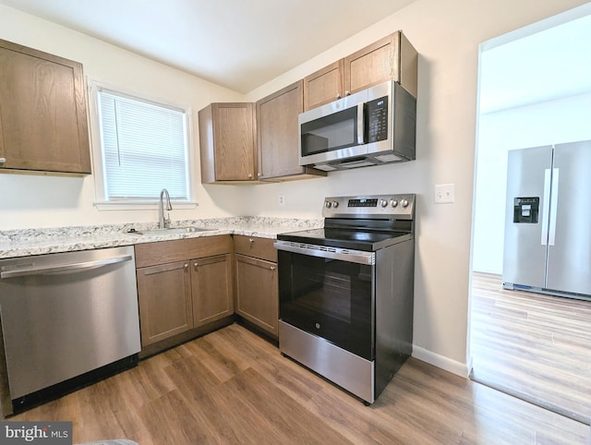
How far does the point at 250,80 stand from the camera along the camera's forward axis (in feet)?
9.05

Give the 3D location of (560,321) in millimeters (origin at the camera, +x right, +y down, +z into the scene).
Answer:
(2488, 933, 2301)

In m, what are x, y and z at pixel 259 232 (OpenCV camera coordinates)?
(-0.30, 0.08, 2.04)

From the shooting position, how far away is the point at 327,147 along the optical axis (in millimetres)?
1774

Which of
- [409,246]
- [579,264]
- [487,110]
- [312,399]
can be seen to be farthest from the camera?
[487,110]

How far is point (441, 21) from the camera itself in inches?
62.1

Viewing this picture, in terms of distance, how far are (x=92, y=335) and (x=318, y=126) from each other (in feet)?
6.82

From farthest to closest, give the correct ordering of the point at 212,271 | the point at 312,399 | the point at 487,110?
the point at 487,110
the point at 212,271
the point at 312,399

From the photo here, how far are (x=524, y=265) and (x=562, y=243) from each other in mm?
454

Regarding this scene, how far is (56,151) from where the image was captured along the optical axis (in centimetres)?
167

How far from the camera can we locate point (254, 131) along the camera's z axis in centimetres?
251

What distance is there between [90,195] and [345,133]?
2126 mm

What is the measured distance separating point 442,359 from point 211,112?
291 cm

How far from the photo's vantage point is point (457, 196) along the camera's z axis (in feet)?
5.14

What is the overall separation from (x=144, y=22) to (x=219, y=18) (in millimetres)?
569

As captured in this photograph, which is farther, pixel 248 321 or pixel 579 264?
pixel 579 264

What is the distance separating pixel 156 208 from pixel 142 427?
1771 millimetres

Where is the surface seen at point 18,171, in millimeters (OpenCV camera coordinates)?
(-1831, -339, 1620)

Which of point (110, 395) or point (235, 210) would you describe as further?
point (235, 210)

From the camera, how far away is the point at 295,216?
2.59 metres

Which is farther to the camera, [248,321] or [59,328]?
[248,321]

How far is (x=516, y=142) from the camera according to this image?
354cm

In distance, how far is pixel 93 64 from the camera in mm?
2033
